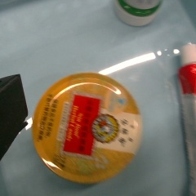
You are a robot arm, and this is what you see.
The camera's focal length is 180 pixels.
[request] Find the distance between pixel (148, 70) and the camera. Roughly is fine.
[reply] Around 15 centimetres.
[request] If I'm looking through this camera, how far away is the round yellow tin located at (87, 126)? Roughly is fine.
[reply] Around 11 centimetres.
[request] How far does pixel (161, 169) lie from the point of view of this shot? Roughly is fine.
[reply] Around 13 centimetres.
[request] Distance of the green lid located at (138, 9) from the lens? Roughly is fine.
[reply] Around 14 centimetres.
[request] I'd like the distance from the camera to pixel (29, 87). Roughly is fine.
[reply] Around 14 centimetres.
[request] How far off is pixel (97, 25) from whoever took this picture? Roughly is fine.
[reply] Around 15 centimetres.
